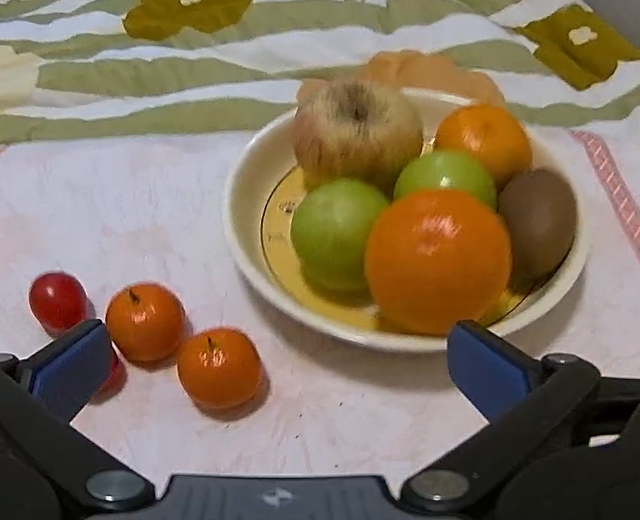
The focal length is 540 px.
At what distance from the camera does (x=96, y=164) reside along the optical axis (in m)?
0.367

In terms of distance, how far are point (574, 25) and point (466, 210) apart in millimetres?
802

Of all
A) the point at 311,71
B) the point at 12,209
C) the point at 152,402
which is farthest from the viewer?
the point at 311,71

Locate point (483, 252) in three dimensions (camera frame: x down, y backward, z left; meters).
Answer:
(-0.002, -0.211, -0.064)

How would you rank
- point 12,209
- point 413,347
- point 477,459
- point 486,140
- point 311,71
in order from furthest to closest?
point 311,71 → point 12,209 → point 486,140 → point 413,347 → point 477,459

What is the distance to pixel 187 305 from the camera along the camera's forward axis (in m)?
0.283

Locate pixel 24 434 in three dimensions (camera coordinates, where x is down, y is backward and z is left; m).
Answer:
(0.026, -0.066, 0.040)

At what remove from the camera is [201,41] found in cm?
82.4

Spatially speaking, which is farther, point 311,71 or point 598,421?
point 311,71

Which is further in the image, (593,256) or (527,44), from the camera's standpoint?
(527,44)

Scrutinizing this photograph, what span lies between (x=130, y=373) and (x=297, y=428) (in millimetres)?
86

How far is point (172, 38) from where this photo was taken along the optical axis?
0.841 meters

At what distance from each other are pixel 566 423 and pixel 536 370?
0.073ft

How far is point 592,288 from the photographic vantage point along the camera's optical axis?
28.0cm

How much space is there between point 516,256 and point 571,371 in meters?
0.180

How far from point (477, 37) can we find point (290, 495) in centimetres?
83.3

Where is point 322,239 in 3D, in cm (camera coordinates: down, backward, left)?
(-1.0, -25.6, -0.1)

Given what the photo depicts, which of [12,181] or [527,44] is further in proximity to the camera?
[527,44]

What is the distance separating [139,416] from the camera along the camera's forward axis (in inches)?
9.44

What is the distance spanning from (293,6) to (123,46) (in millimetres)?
304

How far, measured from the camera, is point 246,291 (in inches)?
11.37

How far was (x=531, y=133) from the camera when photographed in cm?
31.5

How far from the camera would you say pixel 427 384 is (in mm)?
249
